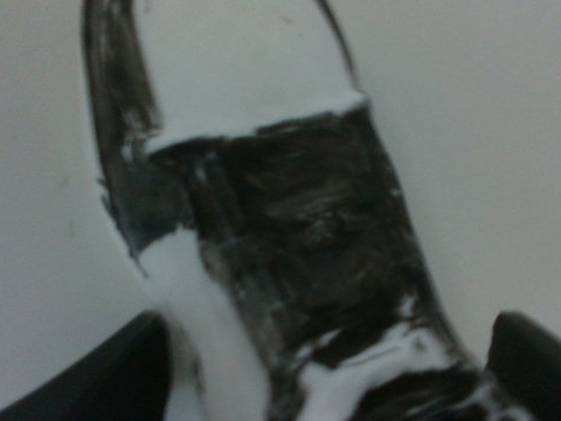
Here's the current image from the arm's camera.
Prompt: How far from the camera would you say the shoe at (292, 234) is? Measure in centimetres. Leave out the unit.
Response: 7.7

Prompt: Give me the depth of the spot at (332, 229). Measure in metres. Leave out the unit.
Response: 0.079

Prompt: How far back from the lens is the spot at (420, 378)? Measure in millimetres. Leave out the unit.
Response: 72

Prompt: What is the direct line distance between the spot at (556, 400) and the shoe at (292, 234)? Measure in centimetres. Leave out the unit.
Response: 5.5

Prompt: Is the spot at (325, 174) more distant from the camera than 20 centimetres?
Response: No.

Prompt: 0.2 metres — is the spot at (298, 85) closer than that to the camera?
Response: Yes.

